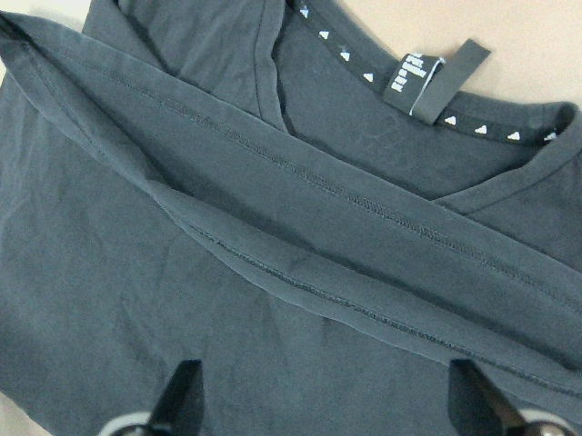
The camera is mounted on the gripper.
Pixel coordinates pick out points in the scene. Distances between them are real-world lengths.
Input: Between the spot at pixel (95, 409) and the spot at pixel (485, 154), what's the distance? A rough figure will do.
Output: 33 cm.
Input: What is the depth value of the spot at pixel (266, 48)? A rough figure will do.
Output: 29 cm.
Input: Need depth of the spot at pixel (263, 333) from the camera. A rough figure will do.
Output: 29 cm.
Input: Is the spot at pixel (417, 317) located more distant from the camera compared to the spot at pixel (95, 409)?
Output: No.
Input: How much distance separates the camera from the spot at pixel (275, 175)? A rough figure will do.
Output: 29 cm.
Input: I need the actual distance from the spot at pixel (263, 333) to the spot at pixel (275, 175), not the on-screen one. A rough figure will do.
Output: 11 cm.
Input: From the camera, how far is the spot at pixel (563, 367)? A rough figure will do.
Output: 23 cm.
